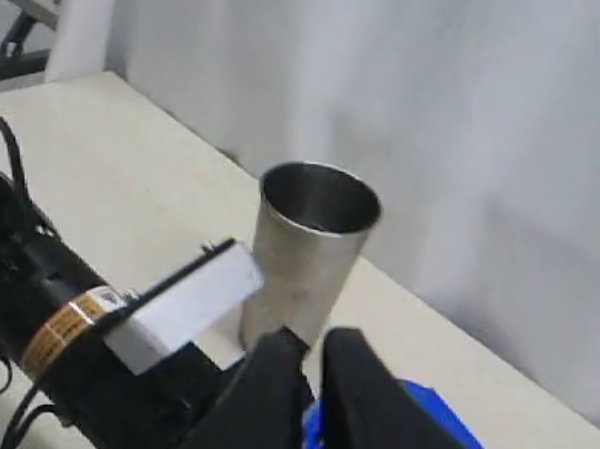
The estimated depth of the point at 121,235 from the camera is 671 mm.
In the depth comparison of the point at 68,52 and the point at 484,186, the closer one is the point at 484,186.
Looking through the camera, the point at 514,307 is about 643 mm away.
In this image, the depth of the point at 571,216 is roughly 584 mm.
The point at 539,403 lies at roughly 626 mm from the camera.
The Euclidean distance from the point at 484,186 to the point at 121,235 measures 316 mm.
